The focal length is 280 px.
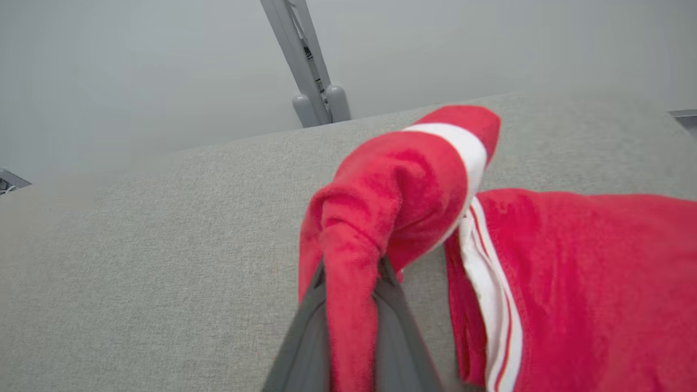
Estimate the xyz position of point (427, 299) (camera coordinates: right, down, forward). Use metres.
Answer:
(0.056, 0.073, 0.193)

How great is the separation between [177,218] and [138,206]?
0.08 metres

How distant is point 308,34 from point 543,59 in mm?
431

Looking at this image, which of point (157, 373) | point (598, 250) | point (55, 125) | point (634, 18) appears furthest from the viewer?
point (55, 125)

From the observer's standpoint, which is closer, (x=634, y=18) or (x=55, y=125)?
(x=634, y=18)

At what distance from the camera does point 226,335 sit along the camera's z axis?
0.21m

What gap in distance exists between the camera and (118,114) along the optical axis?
68.0cm

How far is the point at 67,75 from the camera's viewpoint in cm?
60.0

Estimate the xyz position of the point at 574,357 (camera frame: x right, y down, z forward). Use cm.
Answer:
(12.1, 8.6, 13.9)

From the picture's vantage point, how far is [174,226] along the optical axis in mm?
303

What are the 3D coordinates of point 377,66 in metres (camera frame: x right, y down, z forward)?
(0.055, -0.251, 0.564)

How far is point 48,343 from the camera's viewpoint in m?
0.25

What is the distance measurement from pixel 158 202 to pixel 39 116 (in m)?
0.69

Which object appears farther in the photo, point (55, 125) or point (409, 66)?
point (55, 125)

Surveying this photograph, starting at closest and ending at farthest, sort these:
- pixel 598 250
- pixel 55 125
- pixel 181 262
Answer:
pixel 598 250
pixel 181 262
pixel 55 125

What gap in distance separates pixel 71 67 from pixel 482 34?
819 mm

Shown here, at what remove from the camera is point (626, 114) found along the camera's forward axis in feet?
0.90

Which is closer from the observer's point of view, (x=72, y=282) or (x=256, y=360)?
(x=256, y=360)

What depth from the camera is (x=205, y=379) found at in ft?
0.64

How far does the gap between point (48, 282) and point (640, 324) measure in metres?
0.53

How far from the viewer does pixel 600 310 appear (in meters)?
0.15

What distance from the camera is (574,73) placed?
0.54 m

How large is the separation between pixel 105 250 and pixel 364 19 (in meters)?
0.51
